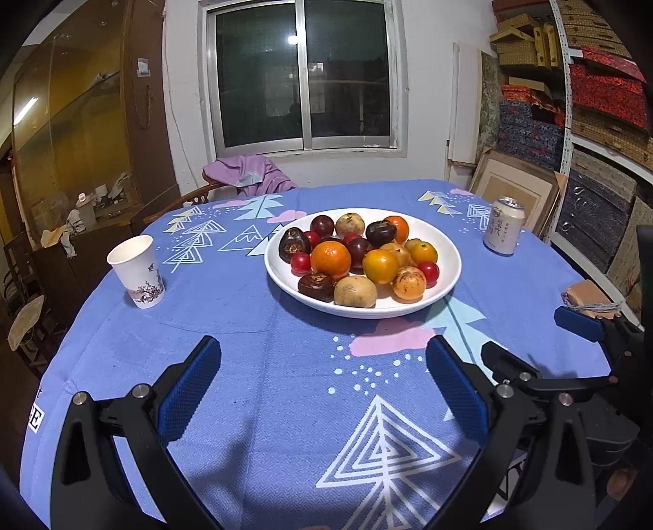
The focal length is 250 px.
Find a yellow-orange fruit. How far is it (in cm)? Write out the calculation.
Pixel: (380, 265)
Edges: (364, 256), (396, 275)
Size in pixels = √((396 − 364)² + (275 − 256)²) = 37 px
Real size ≈ 3.9 cm
Depth = focal length × real size / size in pixels = 250 × 3.9 / 37 = 26.4 cm
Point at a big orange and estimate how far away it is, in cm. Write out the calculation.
Pixel: (330, 257)
Edges: (313, 251), (350, 267)
Size in pixels = √((350 − 313)² + (267 − 251)²) = 40 px
Real size ≈ 4.6 cm
Depth = focal length × real size / size in pixels = 250 × 4.6 / 40 = 28.8 cm
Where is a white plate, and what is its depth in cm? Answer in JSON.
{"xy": [451, 261], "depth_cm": 29.8}
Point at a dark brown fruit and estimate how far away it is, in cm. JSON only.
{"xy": [316, 285], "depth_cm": 26.2}
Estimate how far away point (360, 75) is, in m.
1.160
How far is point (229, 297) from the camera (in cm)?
30.2
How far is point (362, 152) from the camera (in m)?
1.354
